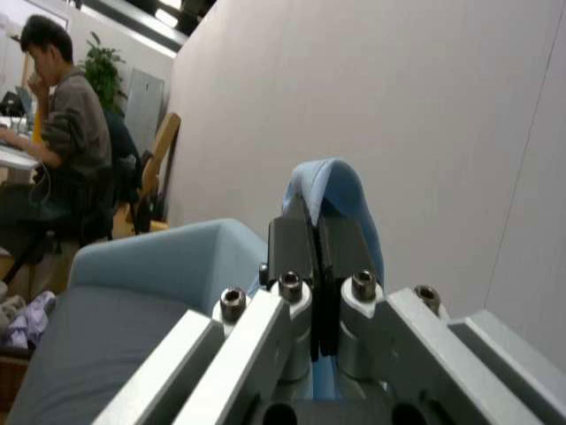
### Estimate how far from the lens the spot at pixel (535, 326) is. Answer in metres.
0.470 m

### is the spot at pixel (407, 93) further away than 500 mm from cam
yes

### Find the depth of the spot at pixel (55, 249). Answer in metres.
1.504 m

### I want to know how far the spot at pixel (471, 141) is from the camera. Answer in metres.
0.603 m

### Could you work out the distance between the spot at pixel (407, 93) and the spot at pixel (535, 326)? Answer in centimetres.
49.1 cm

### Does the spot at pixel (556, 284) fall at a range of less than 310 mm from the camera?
no

